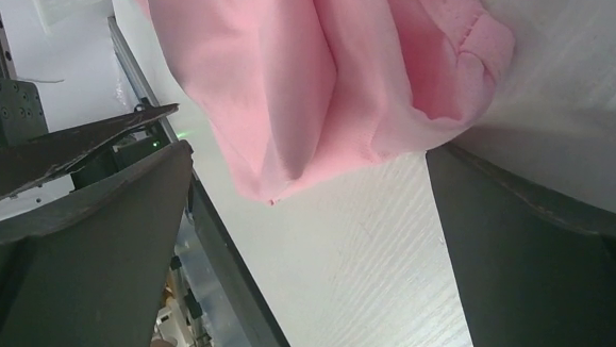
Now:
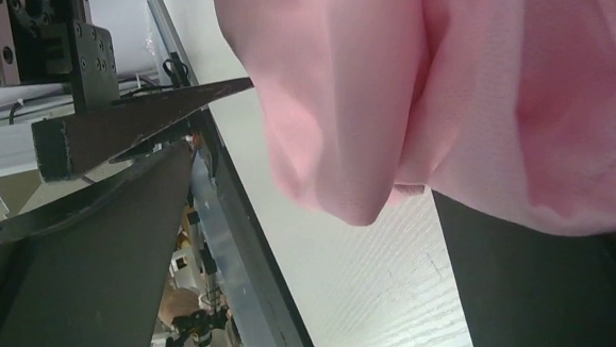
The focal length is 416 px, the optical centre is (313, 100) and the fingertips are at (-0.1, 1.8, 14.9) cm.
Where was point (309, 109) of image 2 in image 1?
[255, 111]
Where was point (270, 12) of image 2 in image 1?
[218, 43]
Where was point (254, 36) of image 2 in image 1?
[202, 68]
